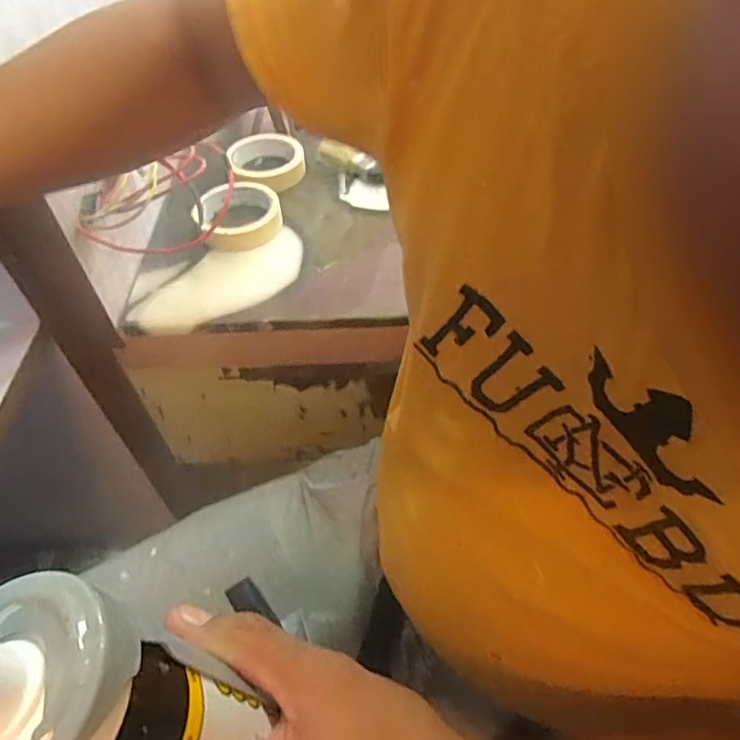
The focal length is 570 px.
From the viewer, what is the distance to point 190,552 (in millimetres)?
473

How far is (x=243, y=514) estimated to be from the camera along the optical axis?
0.51m

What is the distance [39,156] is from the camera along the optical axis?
1.171 feet

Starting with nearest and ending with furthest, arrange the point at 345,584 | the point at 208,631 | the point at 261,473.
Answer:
the point at 208,631, the point at 345,584, the point at 261,473

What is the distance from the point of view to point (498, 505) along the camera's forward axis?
0.33 metres

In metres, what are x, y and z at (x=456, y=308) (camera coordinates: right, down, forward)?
(0.043, -0.031, 0.280)

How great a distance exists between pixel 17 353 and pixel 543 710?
50.4cm

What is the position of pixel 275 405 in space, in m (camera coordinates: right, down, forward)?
(-0.109, 0.041, 0.651)

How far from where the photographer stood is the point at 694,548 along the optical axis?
0.816ft

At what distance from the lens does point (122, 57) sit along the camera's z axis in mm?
350

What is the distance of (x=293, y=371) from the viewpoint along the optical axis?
1.994 feet

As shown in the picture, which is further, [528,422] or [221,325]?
[221,325]

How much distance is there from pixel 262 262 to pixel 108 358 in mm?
222

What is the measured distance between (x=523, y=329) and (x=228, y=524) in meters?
0.34

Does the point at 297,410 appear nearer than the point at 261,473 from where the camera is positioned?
Yes

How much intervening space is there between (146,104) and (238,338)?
0.24 meters

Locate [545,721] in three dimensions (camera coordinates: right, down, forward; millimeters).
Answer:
(120, 240, 386)

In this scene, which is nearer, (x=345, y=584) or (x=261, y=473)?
(x=345, y=584)

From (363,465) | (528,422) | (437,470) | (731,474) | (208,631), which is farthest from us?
(363,465)

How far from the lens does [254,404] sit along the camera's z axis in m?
0.65

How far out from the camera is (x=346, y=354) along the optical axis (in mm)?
583

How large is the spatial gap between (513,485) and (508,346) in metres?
0.09

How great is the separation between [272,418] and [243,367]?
0.301 ft
